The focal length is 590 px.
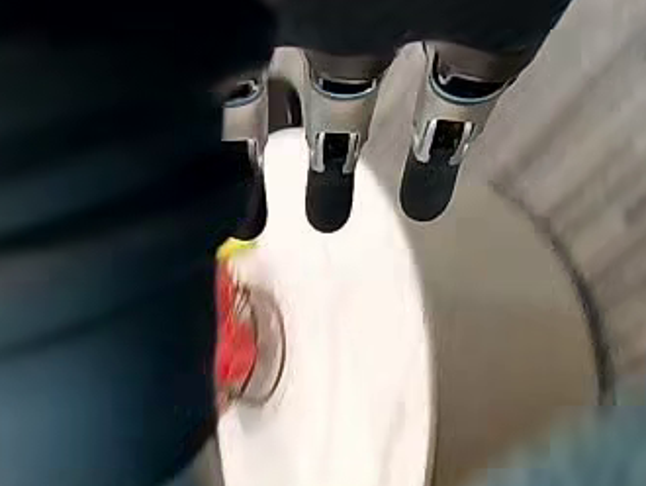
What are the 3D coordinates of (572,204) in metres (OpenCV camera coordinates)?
(0.277, -0.041, 0.682)

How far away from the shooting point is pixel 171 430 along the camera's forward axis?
0.068 meters

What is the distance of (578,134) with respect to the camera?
27.09 inches

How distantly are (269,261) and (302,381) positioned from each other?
0.151 metres

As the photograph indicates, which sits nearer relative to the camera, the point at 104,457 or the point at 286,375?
the point at 104,457

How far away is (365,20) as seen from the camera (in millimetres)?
85

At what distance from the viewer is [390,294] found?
498 millimetres

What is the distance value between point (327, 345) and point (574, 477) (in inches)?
19.77

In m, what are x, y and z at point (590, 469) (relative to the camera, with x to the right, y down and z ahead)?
(0.031, 0.026, 0.069)

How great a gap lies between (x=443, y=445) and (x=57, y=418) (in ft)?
1.441

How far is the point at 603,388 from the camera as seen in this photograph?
62.4cm

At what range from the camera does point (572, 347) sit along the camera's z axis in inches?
23.69

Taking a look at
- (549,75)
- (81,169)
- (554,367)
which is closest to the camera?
(81,169)

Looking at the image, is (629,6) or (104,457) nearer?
(104,457)

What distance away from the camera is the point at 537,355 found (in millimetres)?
556

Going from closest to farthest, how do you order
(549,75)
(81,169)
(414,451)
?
(81,169) < (414,451) < (549,75)

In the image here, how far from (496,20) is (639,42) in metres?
0.655

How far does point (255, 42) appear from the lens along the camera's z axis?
6.2 cm

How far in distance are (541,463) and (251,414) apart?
65.0 centimetres

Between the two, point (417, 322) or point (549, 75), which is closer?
point (417, 322)

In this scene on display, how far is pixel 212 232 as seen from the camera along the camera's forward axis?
64 millimetres

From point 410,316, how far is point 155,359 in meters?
0.423

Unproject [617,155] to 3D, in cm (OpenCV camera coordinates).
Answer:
(30.7, -9.0, 64.7)
